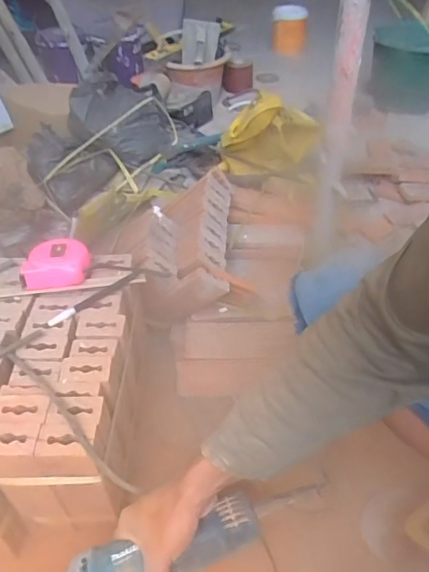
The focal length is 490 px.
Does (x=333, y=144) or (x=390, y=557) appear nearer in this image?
(x=390, y=557)

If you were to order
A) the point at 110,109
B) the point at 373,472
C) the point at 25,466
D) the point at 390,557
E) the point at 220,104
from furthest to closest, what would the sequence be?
the point at 220,104 > the point at 110,109 > the point at 373,472 > the point at 390,557 > the point at 25,466

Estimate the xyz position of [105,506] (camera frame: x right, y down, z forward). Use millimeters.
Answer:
(-140, 284, 632)

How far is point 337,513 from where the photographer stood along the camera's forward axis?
66.7 centimetres

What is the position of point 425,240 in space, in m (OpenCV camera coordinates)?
(0.163, -0.035, 0.375)

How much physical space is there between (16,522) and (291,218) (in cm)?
72.5

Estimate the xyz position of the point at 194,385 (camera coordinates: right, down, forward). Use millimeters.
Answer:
(-33, 163, 807)

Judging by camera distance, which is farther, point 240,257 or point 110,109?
point 110,109

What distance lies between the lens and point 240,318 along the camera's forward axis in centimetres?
85.7

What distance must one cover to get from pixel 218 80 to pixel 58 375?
1.37 m

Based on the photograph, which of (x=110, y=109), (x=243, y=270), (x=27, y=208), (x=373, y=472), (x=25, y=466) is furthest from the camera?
(x=110, y=109)

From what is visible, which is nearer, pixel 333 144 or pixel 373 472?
pixel 373 472

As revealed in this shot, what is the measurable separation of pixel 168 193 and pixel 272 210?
27.1 centimetres

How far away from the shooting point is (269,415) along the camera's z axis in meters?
0.46

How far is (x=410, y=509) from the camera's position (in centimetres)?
64.9

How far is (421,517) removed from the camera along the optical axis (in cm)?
63.8

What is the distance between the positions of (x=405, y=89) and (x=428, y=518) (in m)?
1.33

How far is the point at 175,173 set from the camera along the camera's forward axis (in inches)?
53.03

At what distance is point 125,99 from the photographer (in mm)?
1292

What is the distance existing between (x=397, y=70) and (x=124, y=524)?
4.900 feet

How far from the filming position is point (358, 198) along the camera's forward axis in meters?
1.21

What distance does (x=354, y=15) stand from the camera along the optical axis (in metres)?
0.69

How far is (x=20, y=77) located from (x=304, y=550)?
6.191ft
